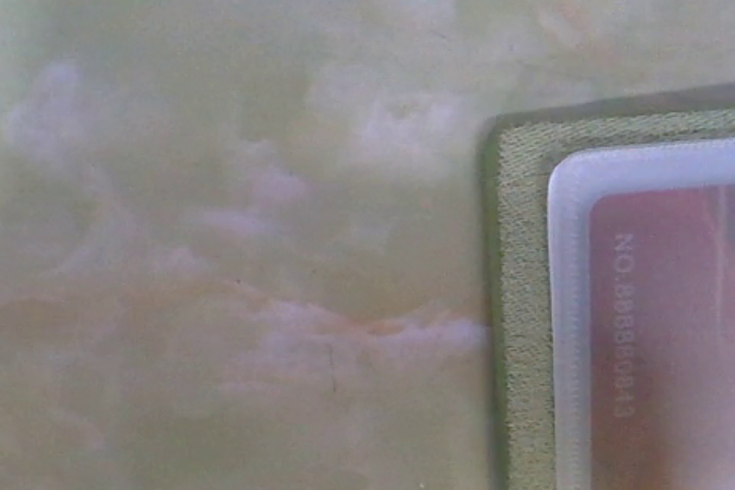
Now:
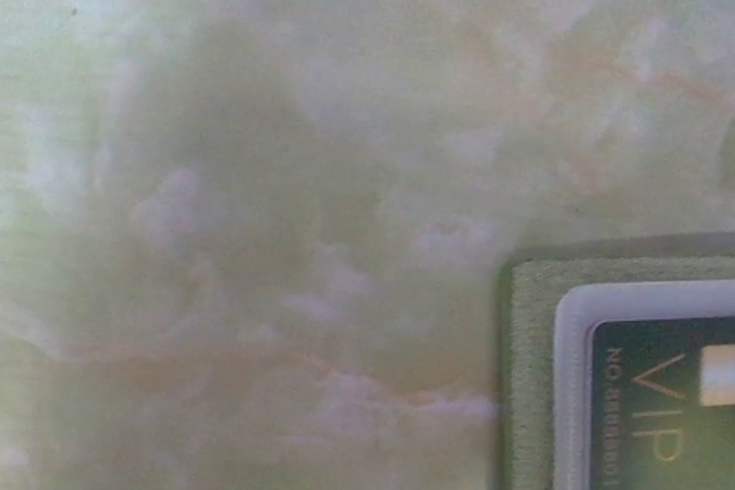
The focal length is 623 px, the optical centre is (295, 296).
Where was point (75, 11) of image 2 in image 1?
out of view
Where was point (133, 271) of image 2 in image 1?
[12, 193]
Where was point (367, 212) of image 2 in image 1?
[296, 97]
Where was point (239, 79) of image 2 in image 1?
out of view
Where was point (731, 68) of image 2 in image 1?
out of view
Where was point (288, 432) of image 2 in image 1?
[223, 378]
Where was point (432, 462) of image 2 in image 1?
[406, 403]
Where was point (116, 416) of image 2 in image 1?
[11, 372]
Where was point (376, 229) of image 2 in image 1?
[310, 118]
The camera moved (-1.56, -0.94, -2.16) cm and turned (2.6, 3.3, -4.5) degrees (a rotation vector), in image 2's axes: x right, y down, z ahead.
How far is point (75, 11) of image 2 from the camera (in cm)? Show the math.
In image 1: out of view, so can't triangulate
Depth ≈ 10.2 cm
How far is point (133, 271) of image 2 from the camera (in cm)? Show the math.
In image 1: (12, 193)
Lens distortion: small
Without the rotation = (12, 193) rotated by (-2.6, -3.3, 4.5) degrees = (-22, 196)
Parallax in x = -22 − 133 = -155 px
Pixels from centre = -22 − 295 = -317 px
Depth = (focal length × move right − pixels from centre × move ahead) / parallax = (623 × (-1.56) − (-317) × (-2.16)) / (-155) = (-971.88 − 684.72) / (-155) = -1656.6 / (-155) = 10.7 cm
